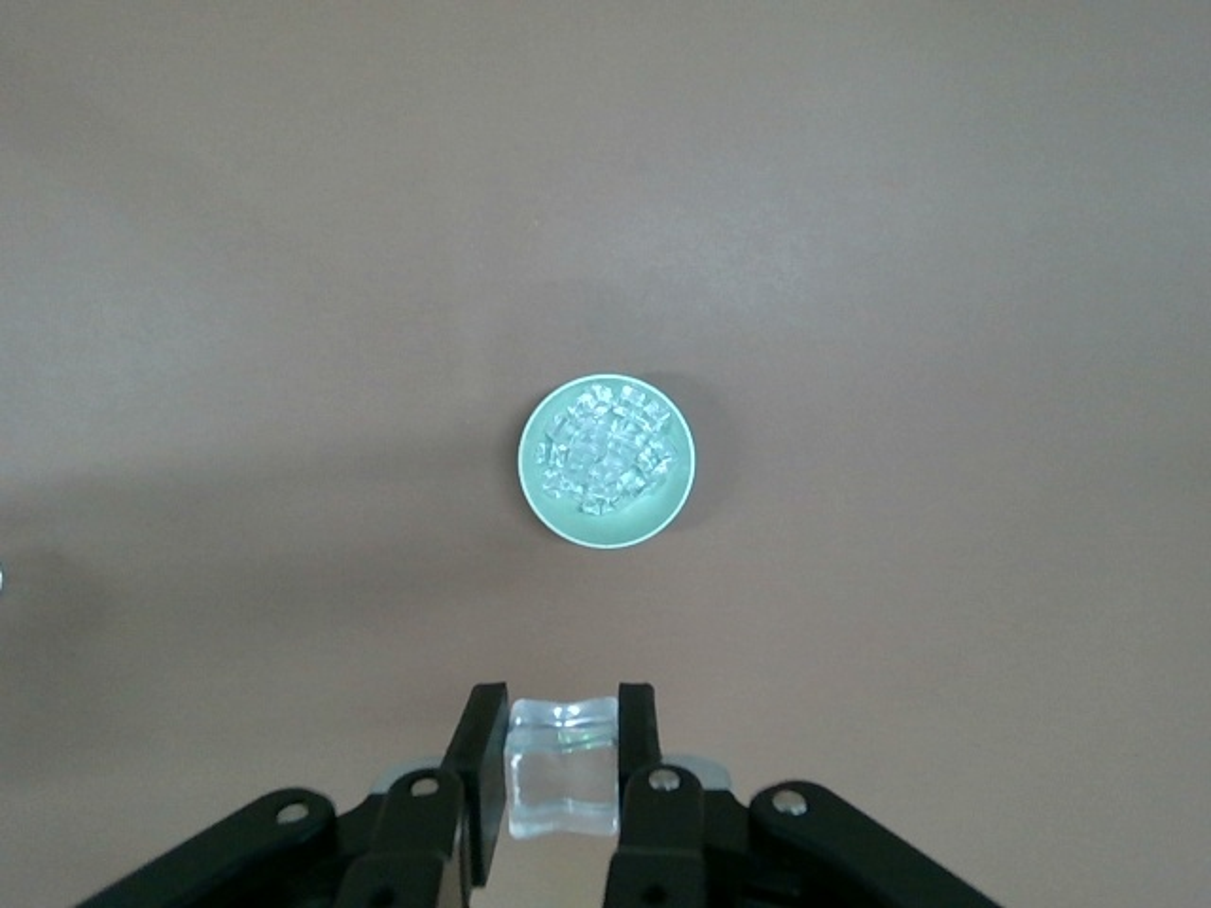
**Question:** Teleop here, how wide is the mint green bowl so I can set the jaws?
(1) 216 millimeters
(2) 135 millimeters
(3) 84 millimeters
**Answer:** (2)

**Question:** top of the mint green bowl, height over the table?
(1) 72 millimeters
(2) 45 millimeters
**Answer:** (2)

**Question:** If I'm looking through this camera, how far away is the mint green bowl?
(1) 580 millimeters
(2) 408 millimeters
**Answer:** (1)

